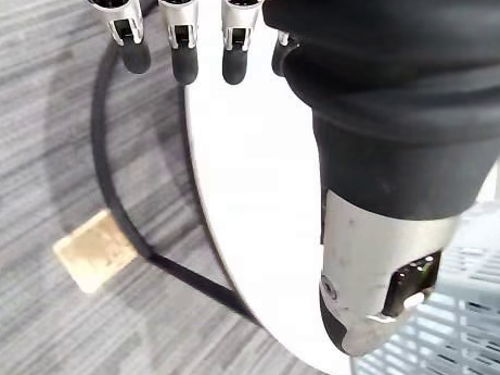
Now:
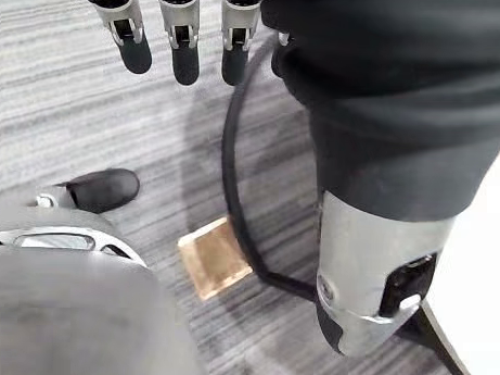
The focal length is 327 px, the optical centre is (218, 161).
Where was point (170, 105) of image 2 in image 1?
[20, 103]
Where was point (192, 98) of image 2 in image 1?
[46, 90]
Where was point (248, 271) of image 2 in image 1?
[133, 255]
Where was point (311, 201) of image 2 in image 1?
[186, 179]
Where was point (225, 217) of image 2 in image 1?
[103, 211]
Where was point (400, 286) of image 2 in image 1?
on the gripper
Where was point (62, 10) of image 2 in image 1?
out of view
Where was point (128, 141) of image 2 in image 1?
out of view
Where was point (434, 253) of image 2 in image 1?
on the gripper
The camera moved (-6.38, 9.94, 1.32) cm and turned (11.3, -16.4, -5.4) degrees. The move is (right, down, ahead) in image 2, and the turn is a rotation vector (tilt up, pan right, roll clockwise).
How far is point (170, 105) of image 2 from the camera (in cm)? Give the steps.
In image 1: (20, 103)
Lens distortion: small
Without the rotation = (20, 103) rotated by (-11.3, 16.4, 5.4) degrees = (136, 159)
Disparity in y = 159 - 105 = 54 px
Pixels from centre = 159 - 161 = -2 px
Depth = (focal length × move down - pixels from centre × move ahead) / disparity = (327 × 9.94 - (-2) × 1.32) / 54 = (3250.38 - (-2.64)) / 54 = 3253.02 / 54 = 60.2 cm
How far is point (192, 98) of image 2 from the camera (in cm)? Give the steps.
In image 1: (46, 90)
Lens distortion: small
Without the rotation = (46, 90) rotated by (-11.3, 16.4, 5.4) degrees = (159, 150)
Disparity in y = 150 - 98 = 52 px
Pixels from centre = 150 - 161 = -11 px
Depth = (focal length × move down - pixels from centre × move ahead) / disparity = (327 × 9.94 - (-11) × 1.32) / 52 = (3250.38 - (-14.52)) / 52 = 3264.9 / 52 = 62.8 cm
